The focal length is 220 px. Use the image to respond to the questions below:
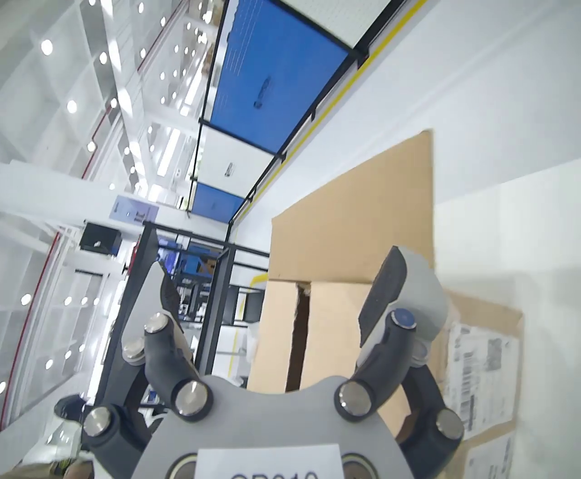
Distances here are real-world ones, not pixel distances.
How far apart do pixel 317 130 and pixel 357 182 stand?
2.243 m

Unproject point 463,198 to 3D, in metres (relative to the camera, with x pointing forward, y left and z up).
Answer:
(0.278, -0.236, 0.053)

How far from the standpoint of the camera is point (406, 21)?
135.7cm

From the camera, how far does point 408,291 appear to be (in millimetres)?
75

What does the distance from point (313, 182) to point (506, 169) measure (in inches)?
55.24

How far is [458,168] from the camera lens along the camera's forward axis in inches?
34.76

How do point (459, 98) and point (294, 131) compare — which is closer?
point (459, 98)

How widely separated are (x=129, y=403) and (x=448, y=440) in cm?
10.2

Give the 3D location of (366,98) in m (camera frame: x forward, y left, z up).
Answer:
(1.591, -0.619, 1.053)

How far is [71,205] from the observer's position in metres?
3.081

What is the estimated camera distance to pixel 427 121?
1.070m

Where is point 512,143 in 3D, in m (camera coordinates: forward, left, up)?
(0.716, -0.820, 0.345)

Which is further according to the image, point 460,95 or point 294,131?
point 294,131

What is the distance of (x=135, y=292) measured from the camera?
809mm

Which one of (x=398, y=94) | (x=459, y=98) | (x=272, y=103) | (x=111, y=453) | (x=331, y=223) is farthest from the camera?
(x=272, y=103)

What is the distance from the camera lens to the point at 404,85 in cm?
127.4

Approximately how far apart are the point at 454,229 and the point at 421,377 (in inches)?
10.77

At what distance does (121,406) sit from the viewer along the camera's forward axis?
0.223 feet

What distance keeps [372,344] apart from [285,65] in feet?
7.909

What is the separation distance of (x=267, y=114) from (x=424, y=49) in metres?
1.577

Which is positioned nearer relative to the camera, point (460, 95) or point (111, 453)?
point (111, 453)

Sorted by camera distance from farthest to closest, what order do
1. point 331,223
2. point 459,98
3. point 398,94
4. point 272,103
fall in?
point 272,103, point 398,94, point 459,98, point 331,223

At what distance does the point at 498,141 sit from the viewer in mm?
760
